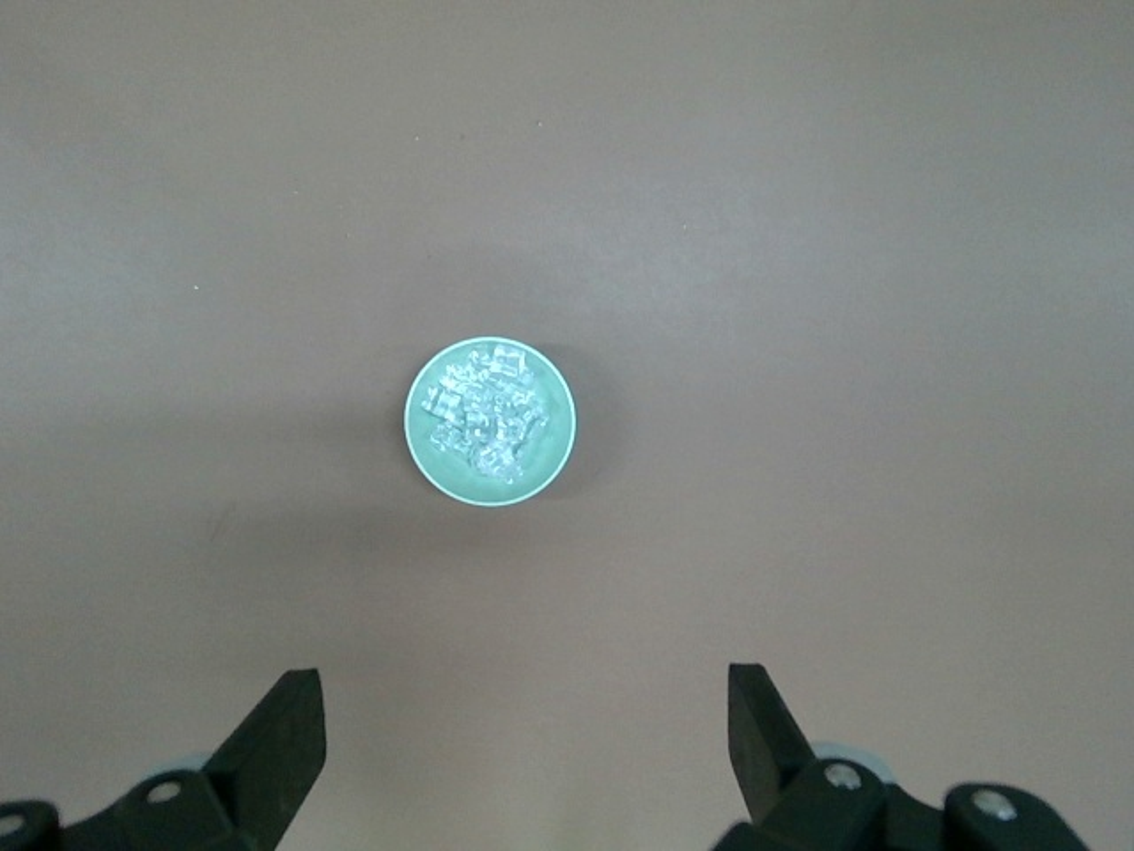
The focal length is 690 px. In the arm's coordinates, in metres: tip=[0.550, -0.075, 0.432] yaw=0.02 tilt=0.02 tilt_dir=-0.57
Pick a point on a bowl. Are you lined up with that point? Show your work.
Bowl: pixel (426, 452)
Where the gripper would land: (544, 437)
Error right in the picture ~ -0.096 m
Error up in the picture ~ -0.009 m
Picture right, in the arm's axes = (cos(yaw), sin(yaw)) = (cos(0.02), sin(0.02)) = (1.000, 0.020)
Picture up, in the arm's axes = (-sin(yaw), cos(yaw)) = (-0.020, 1.000)
Move = error right * picture right + error up * picture up = -0.096 * (1.000, 0.020) + (-0.009) * (-0.020, 1.000) = (-0.096, -0.011) m
Goal = tip + move = (0.550, -0.075) + (-0.096, -0.011) = (0.454, -0.086) m
Length of the move = sqrt((-0.096)**2 + (-0.011)**2) = 0.097 m
Lined up (within 0.02 m)? 0.097 >= 0.02, so no
